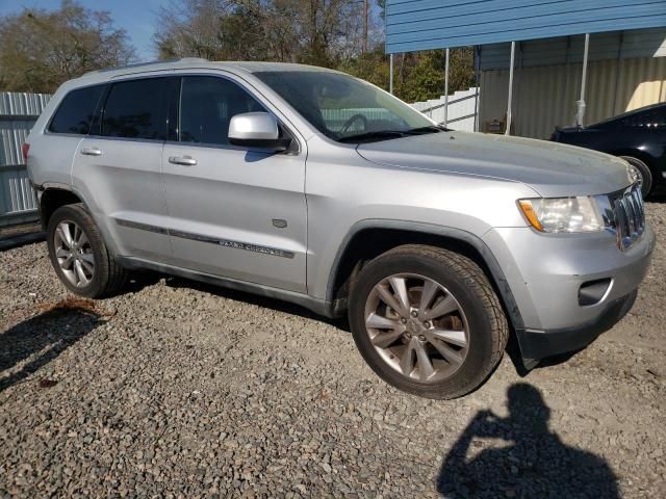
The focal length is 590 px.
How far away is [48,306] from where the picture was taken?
190 inches

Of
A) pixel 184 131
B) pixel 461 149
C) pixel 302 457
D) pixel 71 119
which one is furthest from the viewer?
pixel 71 119

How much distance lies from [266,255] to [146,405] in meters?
1.09

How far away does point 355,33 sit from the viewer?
99.7 ft

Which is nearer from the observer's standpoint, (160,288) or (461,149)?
(461,149)

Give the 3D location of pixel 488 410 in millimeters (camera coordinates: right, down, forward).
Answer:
(814, 841, 3078)

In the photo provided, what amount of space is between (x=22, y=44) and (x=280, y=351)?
30.6m

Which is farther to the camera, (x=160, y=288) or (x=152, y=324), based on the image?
(x=160, y=288)

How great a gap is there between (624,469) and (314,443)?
1.39 m

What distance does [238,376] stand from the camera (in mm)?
3537

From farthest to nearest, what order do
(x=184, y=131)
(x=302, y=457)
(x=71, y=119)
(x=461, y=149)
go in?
(x=71, y=119), (x=184, y=131), (x=461, y=149), (x=302, y=457)

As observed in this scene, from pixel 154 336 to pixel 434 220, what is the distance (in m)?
2.31

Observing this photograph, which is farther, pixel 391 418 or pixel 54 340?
pixel 54 340

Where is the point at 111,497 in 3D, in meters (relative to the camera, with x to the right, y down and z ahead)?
(-0.94, 1.05, 2.50)

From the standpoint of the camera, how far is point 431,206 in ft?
9.58

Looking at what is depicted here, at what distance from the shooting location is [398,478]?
2.56m

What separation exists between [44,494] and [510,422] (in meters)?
2.19

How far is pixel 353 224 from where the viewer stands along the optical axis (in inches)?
125

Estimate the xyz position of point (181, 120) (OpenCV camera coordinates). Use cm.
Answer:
(-105, -90, 407)

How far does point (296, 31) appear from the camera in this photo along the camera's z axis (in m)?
28.6

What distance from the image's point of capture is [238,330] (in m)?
4.23

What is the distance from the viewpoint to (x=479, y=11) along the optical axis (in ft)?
38.8

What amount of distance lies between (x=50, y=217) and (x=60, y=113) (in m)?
0.89
